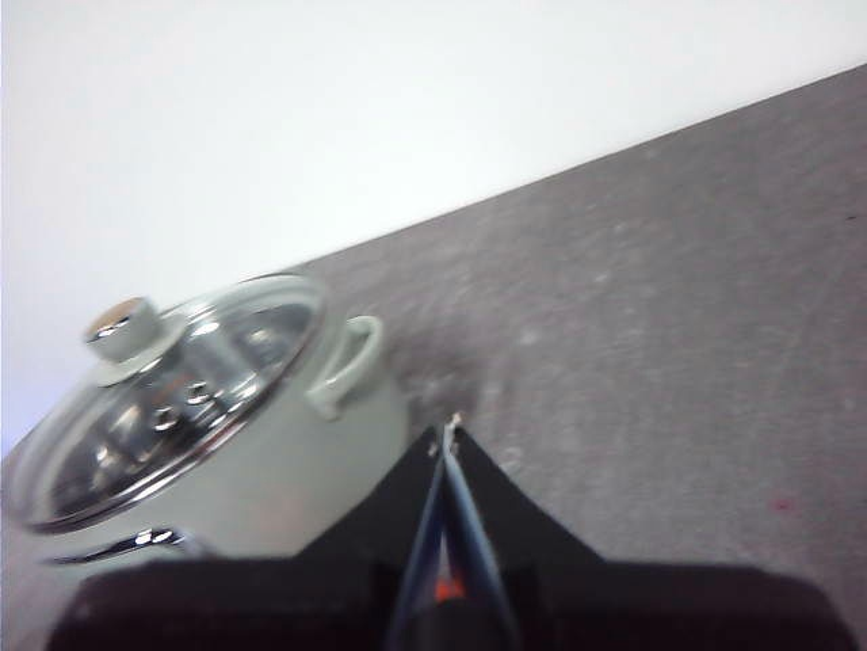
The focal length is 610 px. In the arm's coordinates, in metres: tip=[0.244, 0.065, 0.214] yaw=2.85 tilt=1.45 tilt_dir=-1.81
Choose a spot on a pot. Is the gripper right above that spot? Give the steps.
Pot: at (236, 417)
Going straight down, the gripper lands: below the picture
Error right in the picture ≈ -0.148 m
Error up in the picture ≈ 0.158 m
Picture right, in the arm's axes = (cos(yaw), sin(yaw)) = (cos(2.85), sin(2.85)) = (-0.958, 0.287)
Picture up, in the arm's axes = (-sin(yaw), cos(yaw)) = (-0.287, -0.958)
Move = error right * picture right + error up * picture up = -0.148 * (-0.958, 0.287) + 0.158 * (-0.287, -0.958) = (0.096, -0.194) m
New position = tip + move = (0.244, 0.065) + (0.096, -0.194) = (0.340, -0.129) m
Length of the move = sqrt(0.096^2 + (-0.194)^2) = 0.216 m
Lined up (within 0.02 m)? 0.216 >= 0.02, so no
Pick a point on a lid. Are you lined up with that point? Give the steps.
Lid: at (179, 379)
Going straight down, the gripper lands: below the picture
Error right in the picture ≈ -0.219 m
Error up in the picture ≈ 0.236 m
Picture right, in the arm's axes = (cos(yaw), sin(yaw)) = (cos(2.85), sin(2.85)) = (-0.958, 0.287)
Picture up, in the arm's axes = (-sin(yaw), cos(yaw)) = (-0.287, -0.958)
Move = error right * picture right + error up * picture up = -0.219 * (-0.958, 0.287) + 0.236 * (-0.287, -0.958) = (0.142, -0.289) m
New position = tip + move = (0.244, 0.065) + (0.142, -0.289) = (0.386, -0.224) m
Length of the move = sqrt(0.142^2 + (-0.289)^2) = 0.322 m
Lined up (within 0.02 m)? 0.322 >= 0.02, so no
